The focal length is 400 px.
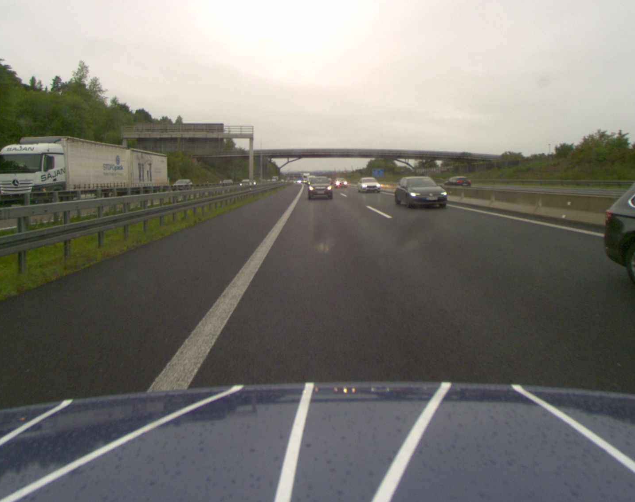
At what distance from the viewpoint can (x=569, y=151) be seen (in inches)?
2214

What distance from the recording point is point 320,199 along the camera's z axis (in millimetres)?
29234

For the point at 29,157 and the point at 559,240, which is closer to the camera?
the point at 559,240

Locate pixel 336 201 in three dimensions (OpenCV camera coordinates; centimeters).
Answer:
(122, -336, 2653)

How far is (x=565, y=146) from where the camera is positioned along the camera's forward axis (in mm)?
56413

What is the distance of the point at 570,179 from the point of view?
41.9 m

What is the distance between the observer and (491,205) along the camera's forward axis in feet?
57.6

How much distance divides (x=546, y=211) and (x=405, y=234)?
566cm

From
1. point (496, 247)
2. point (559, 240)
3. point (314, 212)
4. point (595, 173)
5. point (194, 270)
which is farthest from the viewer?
point (595, 173)

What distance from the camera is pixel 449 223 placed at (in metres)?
13.4

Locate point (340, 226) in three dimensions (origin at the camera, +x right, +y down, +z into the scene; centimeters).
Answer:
(75, -86, 1344)

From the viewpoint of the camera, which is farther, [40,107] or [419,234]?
[40,107]

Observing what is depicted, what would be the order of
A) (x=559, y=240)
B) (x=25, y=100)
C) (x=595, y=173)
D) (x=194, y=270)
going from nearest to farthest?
(x=194, y=270), (x=559, y=240), (x=25, y=100), (x=595, y=173)

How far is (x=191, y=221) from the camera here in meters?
16.3

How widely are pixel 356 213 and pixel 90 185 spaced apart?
57.3 feet

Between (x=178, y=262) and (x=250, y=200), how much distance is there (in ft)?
65.7

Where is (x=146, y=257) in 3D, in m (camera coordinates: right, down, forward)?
(-3.81, 0.12, 9.04)

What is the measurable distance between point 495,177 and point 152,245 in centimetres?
6705

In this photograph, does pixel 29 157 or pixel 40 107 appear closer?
pixel 29 157

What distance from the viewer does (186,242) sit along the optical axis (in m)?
11.1

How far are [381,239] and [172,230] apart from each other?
7128 millimetres

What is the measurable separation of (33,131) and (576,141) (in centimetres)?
6862

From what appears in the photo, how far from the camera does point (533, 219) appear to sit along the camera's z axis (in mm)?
13726
